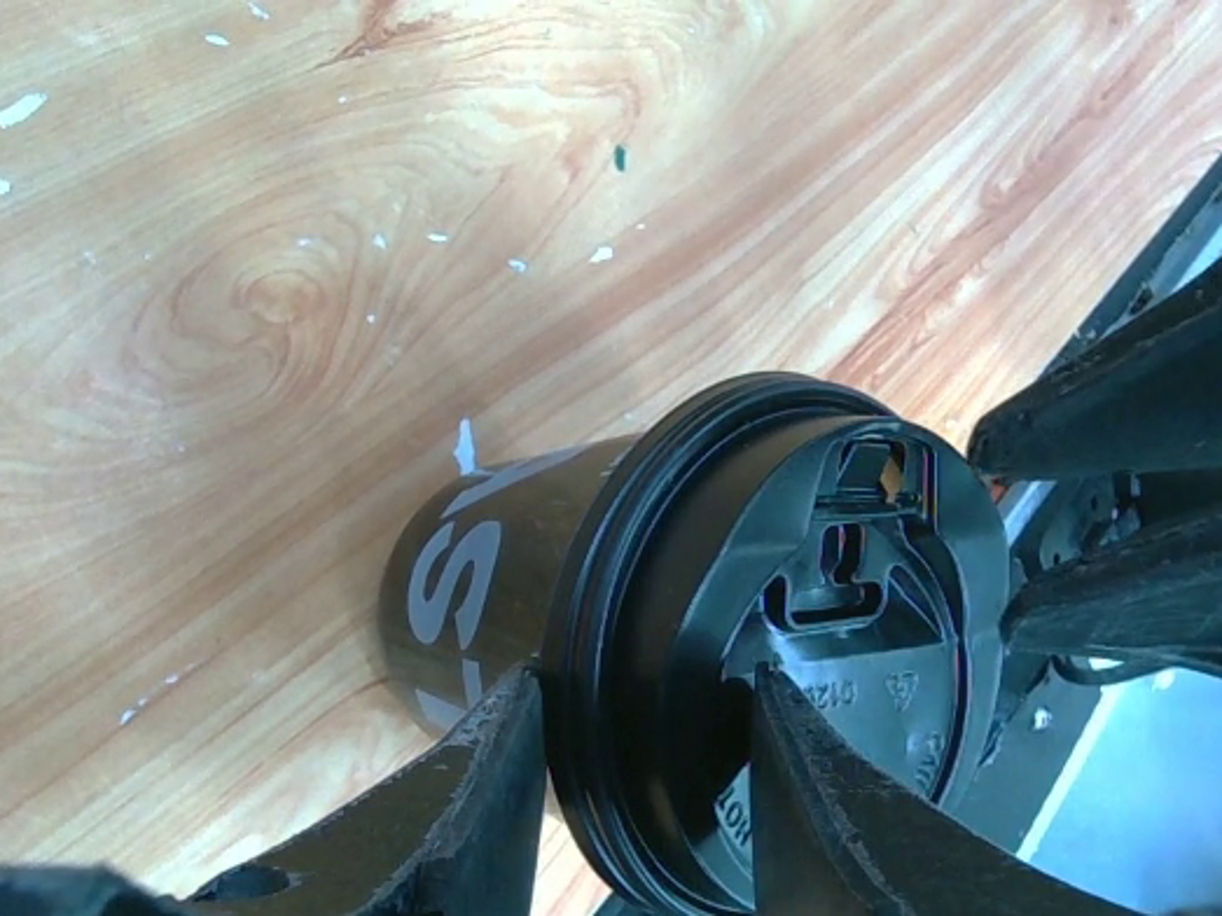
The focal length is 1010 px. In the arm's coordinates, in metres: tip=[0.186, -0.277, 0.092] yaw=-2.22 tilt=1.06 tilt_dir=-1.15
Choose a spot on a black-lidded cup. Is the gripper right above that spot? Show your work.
Black-lidded cup: pixel (730, 543)
Where the gripper would land: (445, 653)
Error right in the image ≈ -0.001 m
Error up in the image ≈ 0.021 m
Image right, in the arm's axes = (cos(yaw), sin(yaw)) = (cos(-2.22), sin(-2.22)) = (-0.605, -0.797)
Image up, in the arm's axes = (-sin(yaw), cos(yaw)) = (0.797, -0.605)
Move = error right × image right + error up × image up = -0.001 × (-0.605, -0.797) + 0.021 × (0.797, -0.605) = (0.017, -0.012) m
Target = tip + move = (0.186, -0.277) + (0.017, -0.012) = (0.203, -0.289) m
Distance to move = √(0.017² + (-0.012)²) = 0.021 m
Lined up (within 0.02 m)? 0.021 ≥ 0.02, so no
